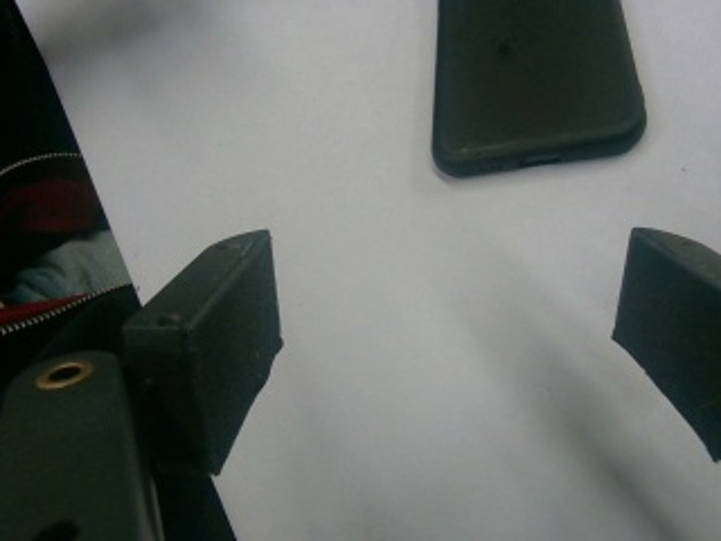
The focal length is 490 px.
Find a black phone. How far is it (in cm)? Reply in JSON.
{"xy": [539, 95], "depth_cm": 18.3}
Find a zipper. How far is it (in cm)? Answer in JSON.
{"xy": [25, 163], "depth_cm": 29.6}
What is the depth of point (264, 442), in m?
0.17
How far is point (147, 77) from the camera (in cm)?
30.3
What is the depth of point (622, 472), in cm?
12.9
